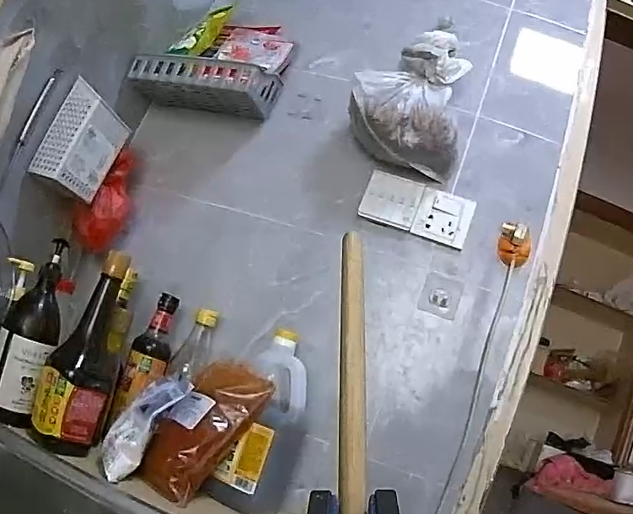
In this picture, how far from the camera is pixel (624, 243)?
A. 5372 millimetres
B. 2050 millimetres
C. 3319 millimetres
B
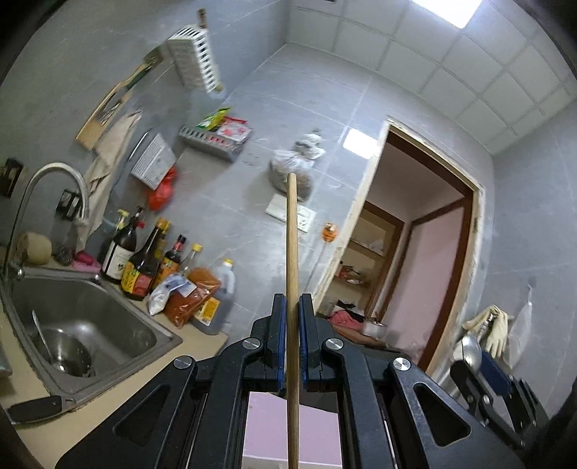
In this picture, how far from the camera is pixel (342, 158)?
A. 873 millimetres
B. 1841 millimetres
A
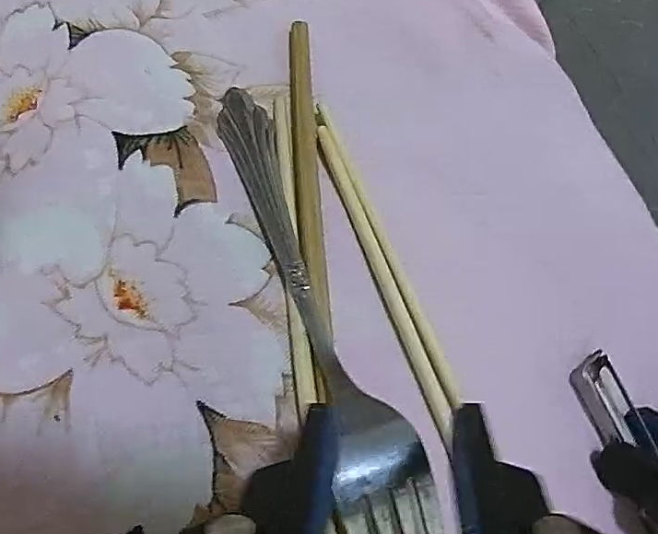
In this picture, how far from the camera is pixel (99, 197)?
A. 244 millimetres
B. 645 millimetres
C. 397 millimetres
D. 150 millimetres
D
